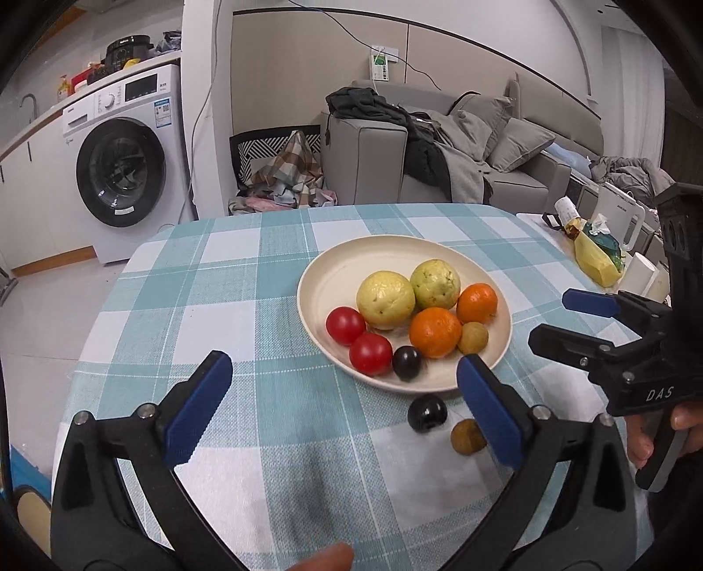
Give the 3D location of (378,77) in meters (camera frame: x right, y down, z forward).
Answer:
(0.197, -1.139, 1.240)

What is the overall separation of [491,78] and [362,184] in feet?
5.079

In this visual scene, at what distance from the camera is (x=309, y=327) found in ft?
0.666

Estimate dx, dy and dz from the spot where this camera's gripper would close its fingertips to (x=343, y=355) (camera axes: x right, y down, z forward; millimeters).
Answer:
(0, 27, 73)

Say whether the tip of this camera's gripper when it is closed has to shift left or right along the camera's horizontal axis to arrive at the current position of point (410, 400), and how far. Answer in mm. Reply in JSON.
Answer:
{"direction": "right", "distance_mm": 49}

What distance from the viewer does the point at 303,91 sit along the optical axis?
1.255m

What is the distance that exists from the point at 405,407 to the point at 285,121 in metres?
1.579

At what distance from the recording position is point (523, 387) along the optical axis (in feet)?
0.592

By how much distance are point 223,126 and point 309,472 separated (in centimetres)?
135.7

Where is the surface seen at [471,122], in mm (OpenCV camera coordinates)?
(624, -749, 1062)

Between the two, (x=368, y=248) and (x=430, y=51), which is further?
(x=430, y=51)

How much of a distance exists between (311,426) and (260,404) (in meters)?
0.040

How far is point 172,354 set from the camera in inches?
7.67

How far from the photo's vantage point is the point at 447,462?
0.139m

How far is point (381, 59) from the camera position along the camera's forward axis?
46.50 inches

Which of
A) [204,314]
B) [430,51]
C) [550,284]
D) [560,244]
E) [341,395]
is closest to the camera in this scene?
[341,395]

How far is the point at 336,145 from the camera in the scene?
108.7 centimetres

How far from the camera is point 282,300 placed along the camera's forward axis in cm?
25.9

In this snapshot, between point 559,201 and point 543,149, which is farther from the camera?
point 543,149

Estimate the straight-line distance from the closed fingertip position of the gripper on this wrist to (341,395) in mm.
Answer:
74

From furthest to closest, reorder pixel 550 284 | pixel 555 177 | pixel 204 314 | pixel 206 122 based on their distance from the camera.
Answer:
pixel 555 177, pixel 206 122, pixel 550 284, pixel 204 314

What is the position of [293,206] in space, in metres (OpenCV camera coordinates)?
(-0.251, -0.345, 1.300)

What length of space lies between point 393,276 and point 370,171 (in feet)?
2.554

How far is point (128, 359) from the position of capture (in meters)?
0.180

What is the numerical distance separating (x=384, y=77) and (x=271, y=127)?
72.1 centimetres

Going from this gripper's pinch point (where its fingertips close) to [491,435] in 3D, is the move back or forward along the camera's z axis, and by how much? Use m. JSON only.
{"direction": "back", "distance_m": 0.060}

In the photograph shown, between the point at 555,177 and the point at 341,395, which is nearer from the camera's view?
the point at 341,395
